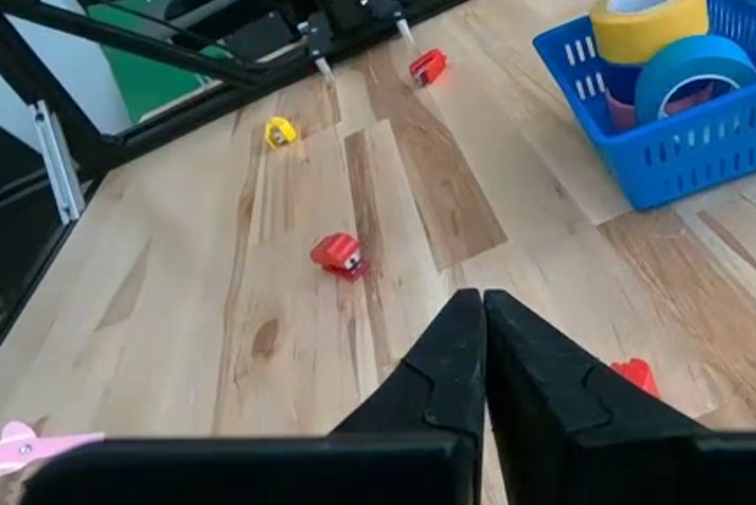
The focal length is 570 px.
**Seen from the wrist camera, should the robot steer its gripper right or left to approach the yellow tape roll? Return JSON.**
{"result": "right"}

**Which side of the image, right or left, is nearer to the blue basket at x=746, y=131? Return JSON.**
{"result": "right"}

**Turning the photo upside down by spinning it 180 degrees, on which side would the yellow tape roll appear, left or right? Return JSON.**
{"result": "left"}

